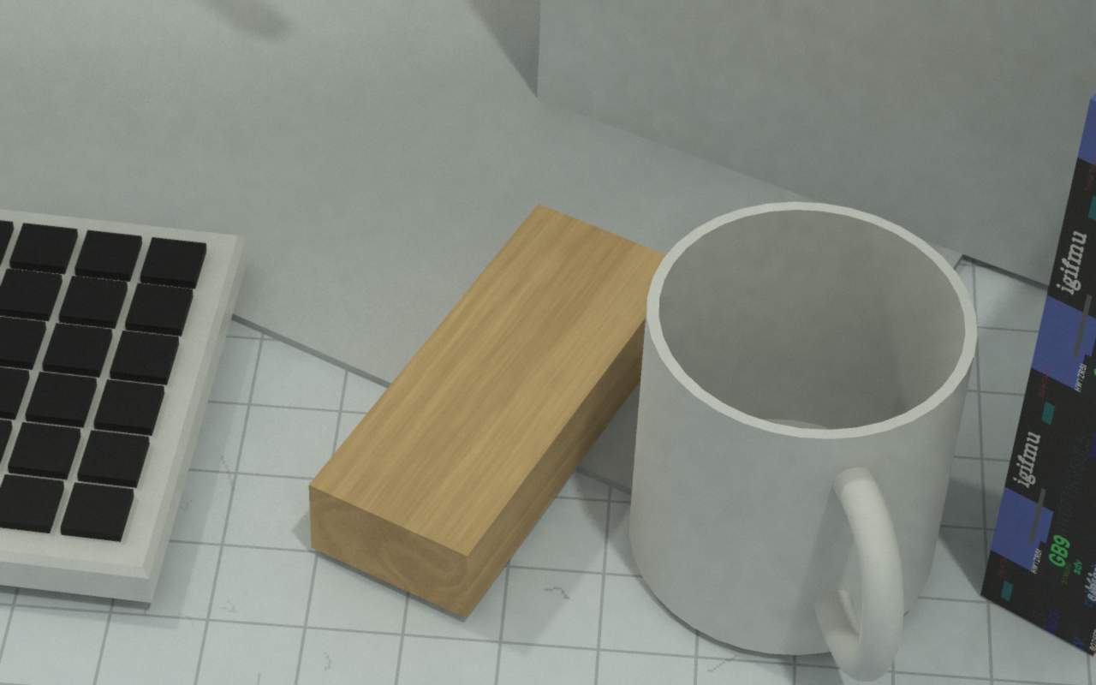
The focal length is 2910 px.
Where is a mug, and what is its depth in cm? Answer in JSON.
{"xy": [787, 495], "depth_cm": 72.0}
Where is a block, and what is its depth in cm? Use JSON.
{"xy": [490, 413], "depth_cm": 78.6}
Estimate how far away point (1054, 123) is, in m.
0.822
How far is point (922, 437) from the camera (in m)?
0.717
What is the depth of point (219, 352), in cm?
82.8
